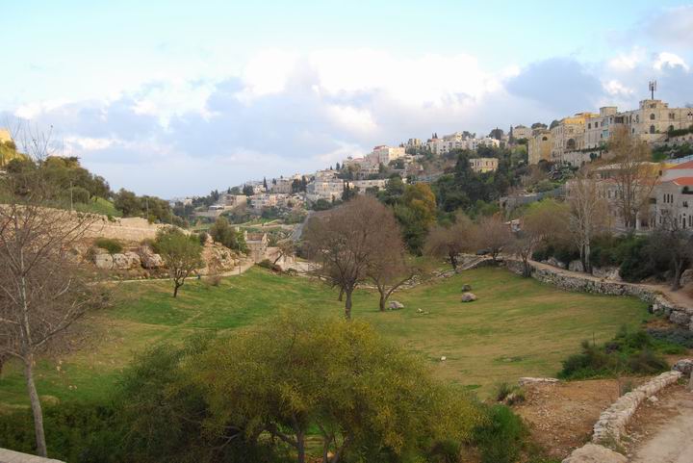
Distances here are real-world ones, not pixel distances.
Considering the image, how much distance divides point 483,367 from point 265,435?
11.6m

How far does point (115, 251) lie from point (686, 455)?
3739 cm

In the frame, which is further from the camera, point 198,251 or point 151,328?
point 198,251

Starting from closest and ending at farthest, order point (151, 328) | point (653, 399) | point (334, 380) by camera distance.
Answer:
1. point (334, 380)
2. point (653, 399)
3. point (151, 328)

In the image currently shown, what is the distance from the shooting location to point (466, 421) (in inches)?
417

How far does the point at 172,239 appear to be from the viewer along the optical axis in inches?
1486

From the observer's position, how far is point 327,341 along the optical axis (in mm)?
10336

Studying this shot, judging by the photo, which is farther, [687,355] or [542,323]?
[542,323]

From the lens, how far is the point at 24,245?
12.3 meters

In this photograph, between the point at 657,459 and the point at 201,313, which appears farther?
the point at 201,313

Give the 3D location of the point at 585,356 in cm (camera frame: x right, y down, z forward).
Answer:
(832, 435, 1948)

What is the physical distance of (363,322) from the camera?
36.9 feet

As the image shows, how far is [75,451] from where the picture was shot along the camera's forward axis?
13.2 m

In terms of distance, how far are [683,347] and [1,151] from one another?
57.4 metres

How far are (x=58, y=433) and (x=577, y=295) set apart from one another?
3251cm

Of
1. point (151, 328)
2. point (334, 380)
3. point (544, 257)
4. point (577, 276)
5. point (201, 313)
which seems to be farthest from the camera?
point (544, 257)

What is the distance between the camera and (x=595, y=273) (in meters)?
43.4

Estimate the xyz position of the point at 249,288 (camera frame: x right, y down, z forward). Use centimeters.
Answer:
(-781, 458, 4519)

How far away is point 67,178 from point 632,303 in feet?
137

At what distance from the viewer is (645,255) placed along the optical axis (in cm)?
3688

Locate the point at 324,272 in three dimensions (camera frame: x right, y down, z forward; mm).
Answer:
(-1546, 2955, 39969)

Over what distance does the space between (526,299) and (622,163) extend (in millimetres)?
18588

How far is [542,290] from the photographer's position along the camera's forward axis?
4272 cm
